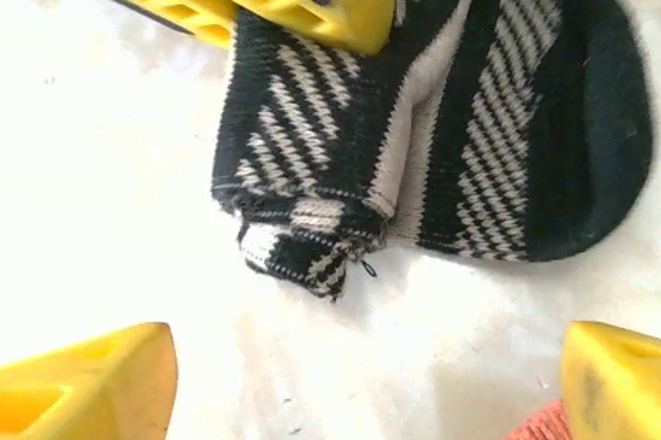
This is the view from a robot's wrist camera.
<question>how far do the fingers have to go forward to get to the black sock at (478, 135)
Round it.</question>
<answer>7 centimetres from the fingertips.</answer>
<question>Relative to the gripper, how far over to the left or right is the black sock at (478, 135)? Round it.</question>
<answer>3 centimetres to the right, approximately.</answer>
